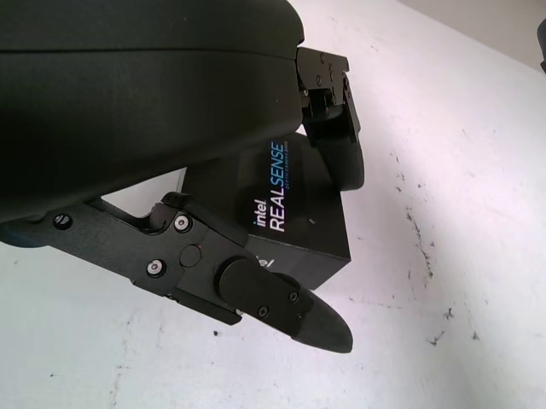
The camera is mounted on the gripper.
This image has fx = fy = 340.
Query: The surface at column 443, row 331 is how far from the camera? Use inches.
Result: Approximately 8.9 inches
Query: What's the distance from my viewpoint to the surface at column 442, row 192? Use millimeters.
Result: Approximately 295 millimeters
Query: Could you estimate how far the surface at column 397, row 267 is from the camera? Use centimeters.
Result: Approximately 23.7 centimeters
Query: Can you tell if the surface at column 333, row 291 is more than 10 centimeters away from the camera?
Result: Yep
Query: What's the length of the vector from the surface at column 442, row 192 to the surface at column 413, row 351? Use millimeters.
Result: Approximately 147 millimeters
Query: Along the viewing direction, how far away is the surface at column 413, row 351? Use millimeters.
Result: Approximately 209 millimeters
